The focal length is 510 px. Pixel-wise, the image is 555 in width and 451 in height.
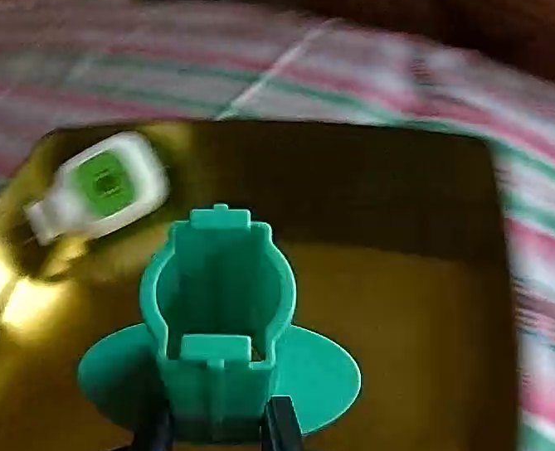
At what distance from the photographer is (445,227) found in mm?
278

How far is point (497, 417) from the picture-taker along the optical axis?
182mm

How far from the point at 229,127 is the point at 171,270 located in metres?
0.189

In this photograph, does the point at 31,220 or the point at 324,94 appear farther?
the point at 324,94

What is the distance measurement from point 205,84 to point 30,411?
290mm

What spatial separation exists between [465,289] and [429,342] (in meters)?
0.037

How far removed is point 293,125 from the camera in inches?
10.82

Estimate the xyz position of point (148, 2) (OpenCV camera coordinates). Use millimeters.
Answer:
(-151, -279, 574)

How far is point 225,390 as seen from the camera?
96mm

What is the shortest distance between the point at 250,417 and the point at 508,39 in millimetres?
393

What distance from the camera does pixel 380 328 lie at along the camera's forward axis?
24.4 cm

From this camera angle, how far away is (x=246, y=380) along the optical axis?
0.094m

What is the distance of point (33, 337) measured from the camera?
267 mm

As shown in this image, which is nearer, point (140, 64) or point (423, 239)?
point (423, 239)

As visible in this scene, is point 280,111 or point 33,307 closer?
point 33,307

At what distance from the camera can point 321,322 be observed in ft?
0.823

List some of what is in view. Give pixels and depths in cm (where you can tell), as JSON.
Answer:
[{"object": "gold tray", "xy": [383, 294], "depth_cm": 25.7}, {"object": "green plastic holder", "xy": [217, 326]}, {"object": "plug-in gadget", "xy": [100, 189], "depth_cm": 28.0}]

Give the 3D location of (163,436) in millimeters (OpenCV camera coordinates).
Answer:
(-23, 43, 96)
